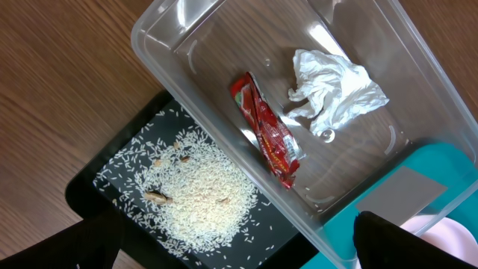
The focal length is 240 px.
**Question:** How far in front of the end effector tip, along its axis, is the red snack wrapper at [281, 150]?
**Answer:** Roughly 0.176 m.

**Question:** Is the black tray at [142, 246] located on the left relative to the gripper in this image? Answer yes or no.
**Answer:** Yes.

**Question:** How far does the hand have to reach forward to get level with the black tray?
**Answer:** Roughly 0.151 m.

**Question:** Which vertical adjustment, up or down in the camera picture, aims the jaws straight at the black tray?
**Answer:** Down.

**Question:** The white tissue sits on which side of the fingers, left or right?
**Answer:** Right.

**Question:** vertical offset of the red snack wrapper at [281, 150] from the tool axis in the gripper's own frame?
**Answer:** Down 0.069 m.

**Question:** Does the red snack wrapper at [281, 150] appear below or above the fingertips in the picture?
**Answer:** Above.

